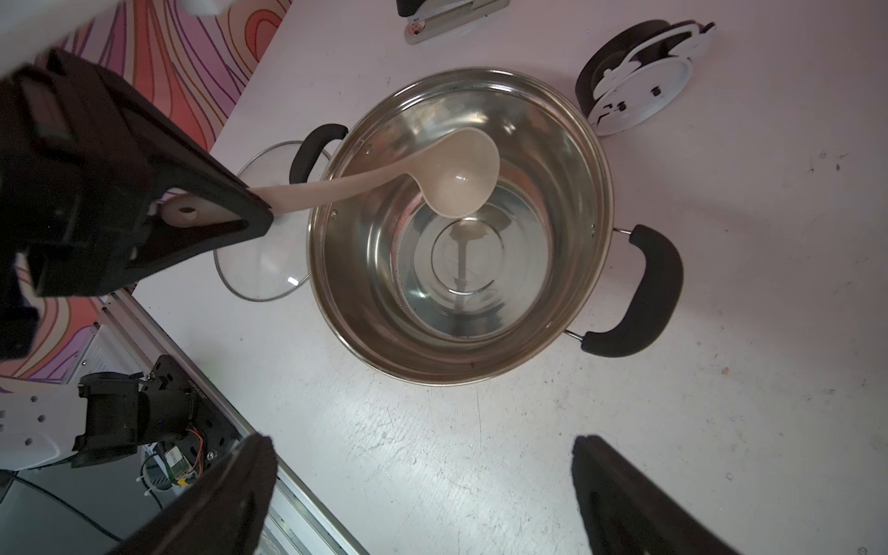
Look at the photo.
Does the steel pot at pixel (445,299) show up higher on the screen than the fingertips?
yes
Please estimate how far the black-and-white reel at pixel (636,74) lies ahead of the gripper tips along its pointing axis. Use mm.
248 millimeters
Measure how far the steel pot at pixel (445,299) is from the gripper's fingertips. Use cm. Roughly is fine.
28 centimeters
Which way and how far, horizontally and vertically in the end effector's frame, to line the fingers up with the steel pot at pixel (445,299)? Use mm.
right by 17 millimeters and down by 100 millimeters
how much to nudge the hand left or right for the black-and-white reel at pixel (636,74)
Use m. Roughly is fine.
right by 0.17 meters
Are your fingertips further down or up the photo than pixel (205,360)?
down
